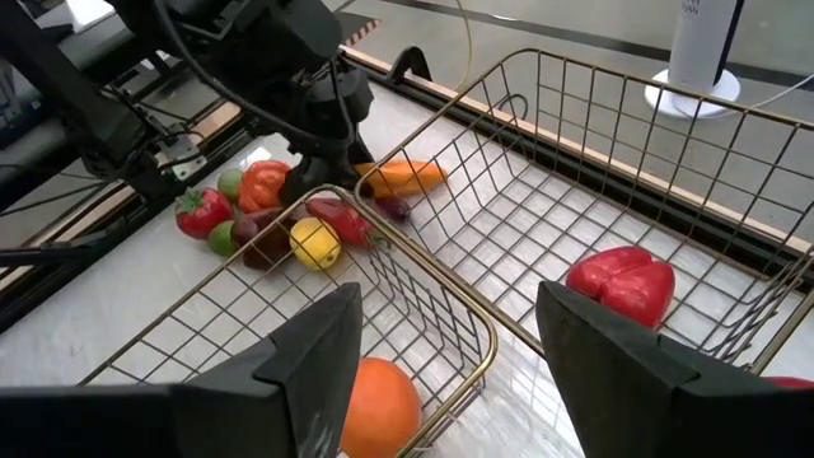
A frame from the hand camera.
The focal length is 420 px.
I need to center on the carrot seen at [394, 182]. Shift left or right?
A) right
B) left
B) left

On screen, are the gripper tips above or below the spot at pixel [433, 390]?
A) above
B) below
A) above

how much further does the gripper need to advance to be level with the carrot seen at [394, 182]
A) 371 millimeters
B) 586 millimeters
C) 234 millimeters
A) 371 millimeters

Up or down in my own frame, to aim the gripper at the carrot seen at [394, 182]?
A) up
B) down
B) down

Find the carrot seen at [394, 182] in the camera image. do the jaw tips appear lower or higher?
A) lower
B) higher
A) lower

